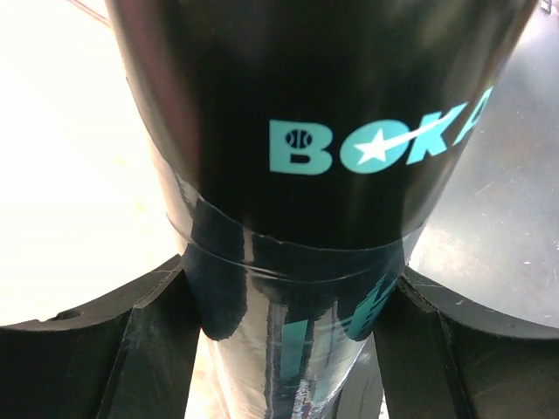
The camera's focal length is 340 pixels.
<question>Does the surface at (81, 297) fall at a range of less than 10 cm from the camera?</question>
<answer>no</answer>
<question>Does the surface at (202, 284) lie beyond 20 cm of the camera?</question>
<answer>no</answer>
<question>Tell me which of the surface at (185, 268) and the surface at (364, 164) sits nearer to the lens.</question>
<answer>The surface at (364, 164) is the nearer one.</answer>
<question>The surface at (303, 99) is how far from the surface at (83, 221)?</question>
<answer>~32.1 cm</answer>
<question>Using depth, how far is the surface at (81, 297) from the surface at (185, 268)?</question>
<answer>About 25.7 cm.</answer>
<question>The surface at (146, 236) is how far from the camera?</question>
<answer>The camera is 32.6 cm from the surface at (146, 236).</answer>
